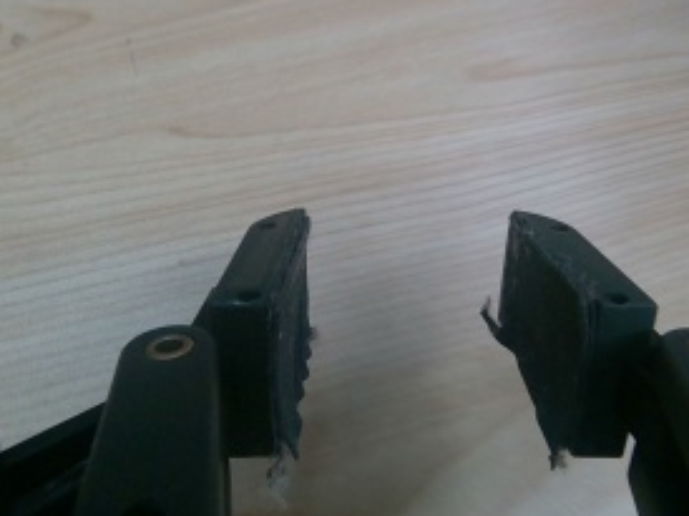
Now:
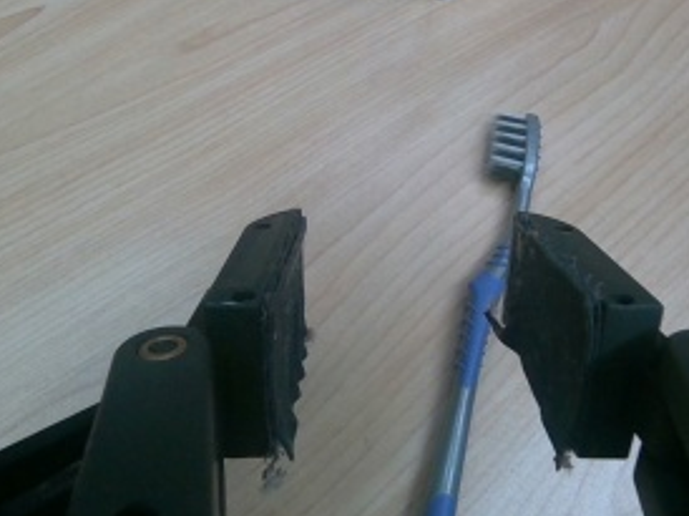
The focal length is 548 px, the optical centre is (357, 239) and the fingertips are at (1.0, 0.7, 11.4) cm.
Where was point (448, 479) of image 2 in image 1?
out of view
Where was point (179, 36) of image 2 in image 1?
[472, 59]
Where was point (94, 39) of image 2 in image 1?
[367, 31]
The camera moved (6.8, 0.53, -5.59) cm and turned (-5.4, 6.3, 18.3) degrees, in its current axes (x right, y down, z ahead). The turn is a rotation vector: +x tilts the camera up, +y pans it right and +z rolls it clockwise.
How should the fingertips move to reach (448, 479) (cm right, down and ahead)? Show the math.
Same point in image 1: out of view, so can't triangulate
Estimated depth ≈ 15.5 cm
Right of the camera = (x - centre x) * depth / focal length = (448 - 357) * 15.5 / 548 = 2.6 cm
Down from the camera = (y - centre y) * depth / focal length = (479 - 239) * 15.5 / 548 = 6.8 cm
From the fingertips = (right, down, depth) - fingertips = (2.6, 6.8, 15.5) - (1.0, 0.7, 11.4) = (1.6, 6.1, 4.1) cm
Would the fingertips close on that exact spot? no
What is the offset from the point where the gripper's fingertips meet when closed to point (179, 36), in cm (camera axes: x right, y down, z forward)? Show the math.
Same point in image 1: (472, 59)
Lens distortion: small
Without the rotation = (472, 59) rotated by (5.4, -6.3, -18.3) degrees = (343, -16)
Shift in x = 343 - 179 = 164 px
Pixels from centre = 343 - 357 = -14 px
Depth = (focal length * move right - pixels from centre * move ahead) / shift = (548 * 6.8 - (-14) * (-5.59)) / 164 = (3726.4 - 78.26) / 164 = 3648.14 / 164 = 22.2 cm
Right of the camera = (x - centre x) * depth / focal length = (179 - 357) * 22.2 / 548 = -7.2 cm
Down from the camera = (y - centre y) * depth / focal length = (36 - 239) * 22.2 / 548 = -8.2 cm
From the fingertips = (right, down, depth) - fingertips = (-7.2, -8.2, 22.2) - (1.0, 0.7, 11.4) = (-8.2, -8.9, 10.8) cm
Would the fingertips close on that exact spot? no
